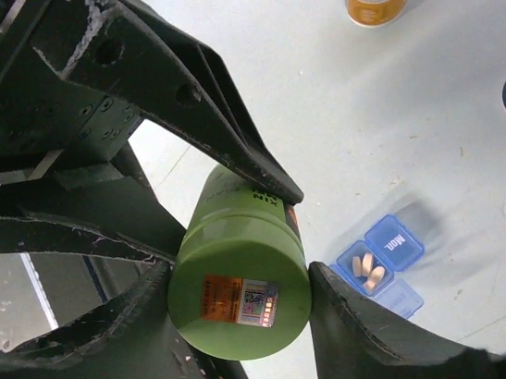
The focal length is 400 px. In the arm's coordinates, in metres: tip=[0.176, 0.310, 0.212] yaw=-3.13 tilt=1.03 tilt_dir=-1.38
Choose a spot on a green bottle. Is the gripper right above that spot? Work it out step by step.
Green bottle: at (240, 298)
Spot straight below the gripper: (307, 269)
Error right in the picture: about 0.005 m, after correcting for the viewing angle (in raw pixels, the point is left of the landing spot)
Error up in the picture: about -0.010 m
Picture right, in the arm's axes = (cos(yaw), sin(yaw)) = (cos(-3.13), sin(-3.13)) = (-1.000, -0.012)
Picture up, in the arm's axes = (-sin(yaw), cos(yaw)) = (0.012, -1.000)
Move = error right * picture right + error up * picture up = 0.005 * (-1.000, -0.012) + (-0.010) * (0.012, -1.000) = (-0.005, 0.010) m
New position = tip + move = (0.176, 0.310) + (-0.005, 0.010) = (0.171, 0.320) m
Length of the move = sqrt((-0.005)^2 + 0.010^2) = 0.011 m
Lined up (within 0.02 m)? 0.011 < 0.02, so yes
